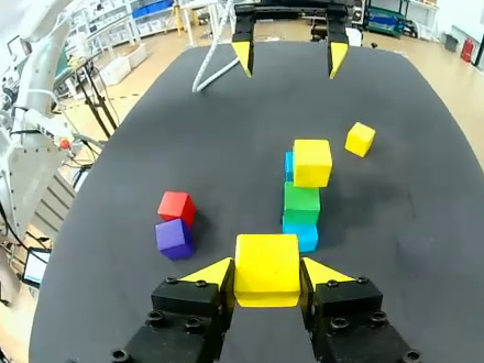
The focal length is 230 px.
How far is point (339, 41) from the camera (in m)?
0.214
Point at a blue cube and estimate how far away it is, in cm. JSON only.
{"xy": [306, 233], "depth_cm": 21.0}
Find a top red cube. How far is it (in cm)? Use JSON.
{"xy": [176, 206], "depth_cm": 23.1}
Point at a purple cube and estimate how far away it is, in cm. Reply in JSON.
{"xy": [174, 239], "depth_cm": 20.7}
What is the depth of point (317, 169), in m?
0.187
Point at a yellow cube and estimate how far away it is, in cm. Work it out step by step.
Position in the image: (310, 152)
Edge pixels: (312, 140), (312, 186)
Size in pixels = 186 - 140 = 46 px
Real size ≈ 4.0 cm
Distance from the camera = focal length × real size / size in pixels = 230 × 4.0 / 46 = 20.0 cm
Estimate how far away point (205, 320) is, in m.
0.061
